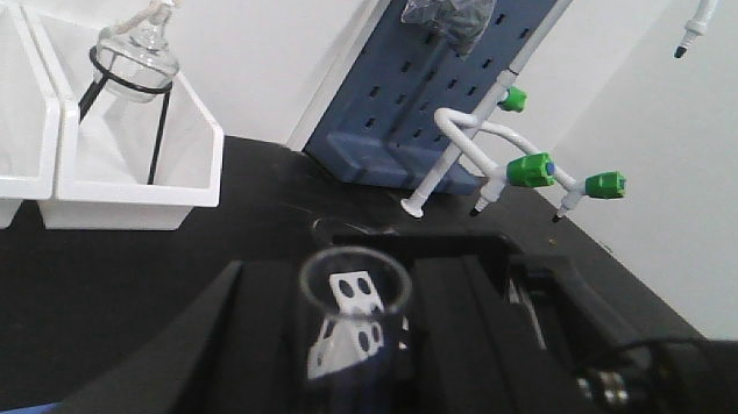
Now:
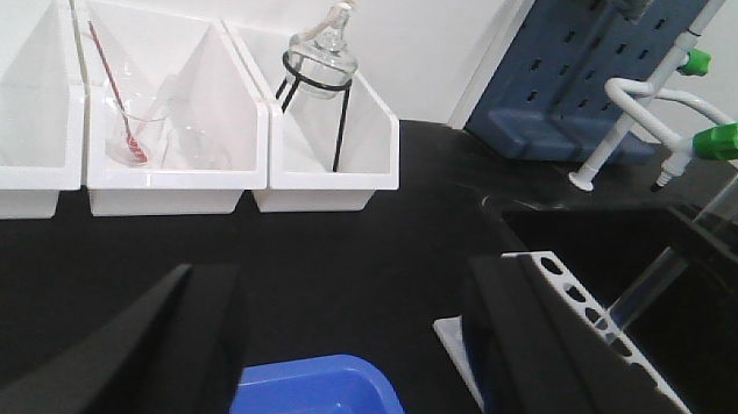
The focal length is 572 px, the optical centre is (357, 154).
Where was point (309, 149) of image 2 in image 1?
[120, 160]
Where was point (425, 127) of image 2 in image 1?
[261, 146]
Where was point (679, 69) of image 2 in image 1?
[499, 104]
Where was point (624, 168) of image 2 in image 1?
[453, 197]
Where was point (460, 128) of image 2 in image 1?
[299, 150]
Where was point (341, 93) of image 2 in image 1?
[160, 97]
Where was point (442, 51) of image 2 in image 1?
[282, 68]
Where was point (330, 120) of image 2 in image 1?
[147, 128]
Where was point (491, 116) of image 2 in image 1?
[330, 140]
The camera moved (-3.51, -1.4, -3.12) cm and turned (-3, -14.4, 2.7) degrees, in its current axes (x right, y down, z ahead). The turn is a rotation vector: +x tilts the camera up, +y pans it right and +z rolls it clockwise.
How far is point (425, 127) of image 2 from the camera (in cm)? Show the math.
Match in image 1: (261, 146)
Lens distortion: small
Corrected for the turn = (261, 146) rotated by (3, 14.4, -2.7) degrees = (405, 117)
Disparity in x = 405 - 425 = -20 px
Pixels from centre = 405 - 357 = 48 px
Depth = (focal length * move right - pixels from centre * move ahead) / disparity = (572 * (-3.51) - 48 * (-3.12)) / (-20) = (-2007.72 - (-149.76)) / (-20) = -1857.96 / (-20) = 92.9 cm
